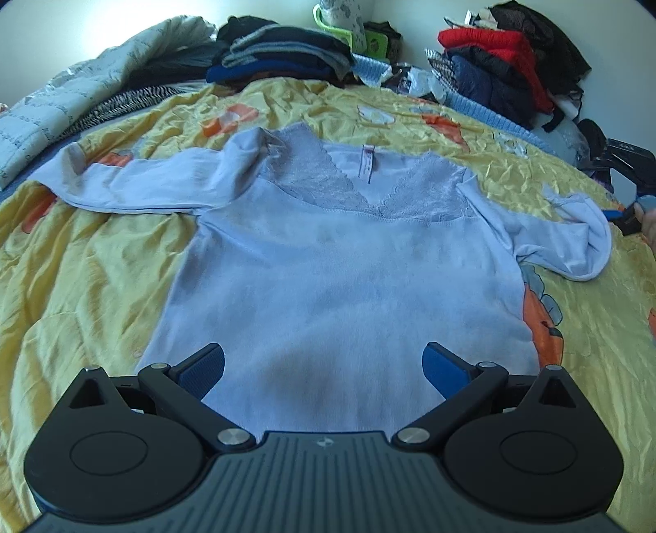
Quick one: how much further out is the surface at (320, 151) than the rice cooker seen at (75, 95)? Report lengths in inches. not in this picture
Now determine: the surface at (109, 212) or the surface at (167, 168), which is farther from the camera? surface at (167, 168)
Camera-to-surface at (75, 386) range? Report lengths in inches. 2.6
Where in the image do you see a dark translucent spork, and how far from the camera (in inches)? no dark translucent spork in this image
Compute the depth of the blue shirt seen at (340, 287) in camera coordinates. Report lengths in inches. 8.9
